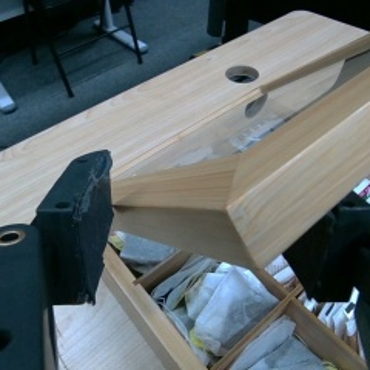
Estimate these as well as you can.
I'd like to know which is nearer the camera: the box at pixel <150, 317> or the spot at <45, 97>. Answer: the box at pixel <150, 317>
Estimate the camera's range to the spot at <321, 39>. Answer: approximately 58.0 centimetres
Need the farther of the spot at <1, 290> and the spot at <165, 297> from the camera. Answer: the spot at <165, 297>
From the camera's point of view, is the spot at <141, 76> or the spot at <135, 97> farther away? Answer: the spot at <141, 76>
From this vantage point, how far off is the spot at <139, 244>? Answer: approximately 24.3 centimetres
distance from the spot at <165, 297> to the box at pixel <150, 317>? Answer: approximately 2.0 centimetres
